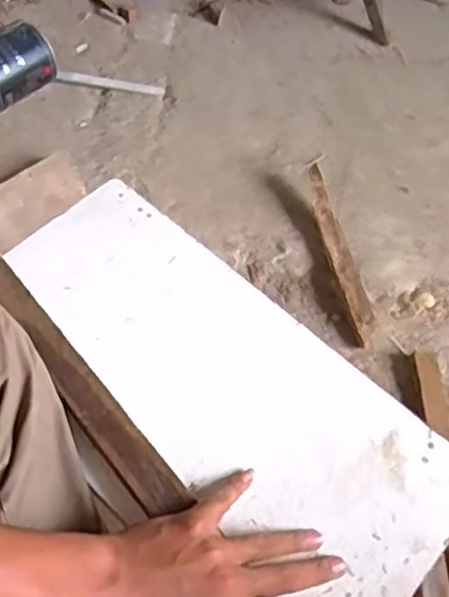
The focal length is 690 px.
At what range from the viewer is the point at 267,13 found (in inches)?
50.17

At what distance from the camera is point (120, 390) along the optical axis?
1.860ft

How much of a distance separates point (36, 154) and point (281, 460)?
2.118 ft

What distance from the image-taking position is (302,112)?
110.4 centimetres

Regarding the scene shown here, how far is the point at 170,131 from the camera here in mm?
1058

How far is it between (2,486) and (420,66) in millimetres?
1038

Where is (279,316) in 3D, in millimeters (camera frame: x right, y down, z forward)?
(48, 15, 617)

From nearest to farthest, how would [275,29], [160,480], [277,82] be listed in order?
[160,480], [277,82], [275,29]

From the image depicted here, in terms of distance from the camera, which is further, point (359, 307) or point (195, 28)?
point (195, 28)

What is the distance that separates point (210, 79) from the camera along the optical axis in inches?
44.49

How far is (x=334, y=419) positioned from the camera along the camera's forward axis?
57.0 cm

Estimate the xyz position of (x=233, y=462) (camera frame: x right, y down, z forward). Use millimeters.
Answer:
(6, 124, 540)

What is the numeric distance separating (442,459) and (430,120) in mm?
710

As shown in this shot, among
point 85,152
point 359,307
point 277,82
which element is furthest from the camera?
point 277,82

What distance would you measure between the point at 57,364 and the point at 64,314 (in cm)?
6.4

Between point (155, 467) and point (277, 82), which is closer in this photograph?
point (155, 467)

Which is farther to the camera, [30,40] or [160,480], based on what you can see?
[30,40]

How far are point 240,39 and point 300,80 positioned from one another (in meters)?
0.154

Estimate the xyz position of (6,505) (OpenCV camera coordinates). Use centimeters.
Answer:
(-14.2, 13.4, 45.3)

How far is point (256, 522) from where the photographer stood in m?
0.520

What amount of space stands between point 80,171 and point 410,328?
20.08 inches

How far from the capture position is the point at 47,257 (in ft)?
2.045

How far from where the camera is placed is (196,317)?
605 mm
